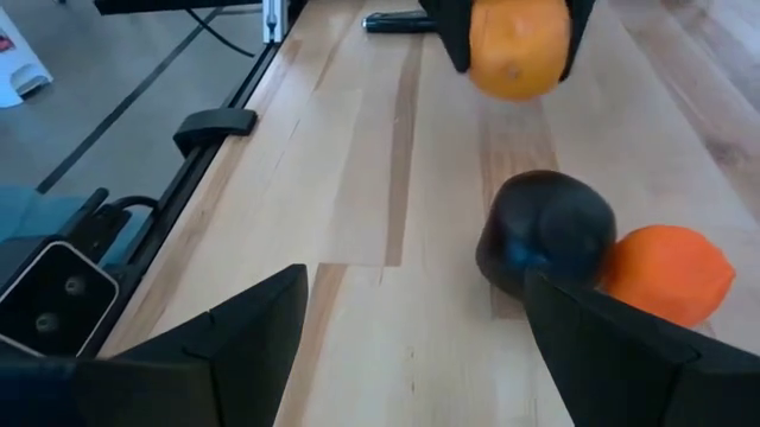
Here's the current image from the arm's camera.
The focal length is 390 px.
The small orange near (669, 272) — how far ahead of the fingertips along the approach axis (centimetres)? About 3.2cm along the axis.
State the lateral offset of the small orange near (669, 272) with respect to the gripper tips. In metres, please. 0.098m right or so.
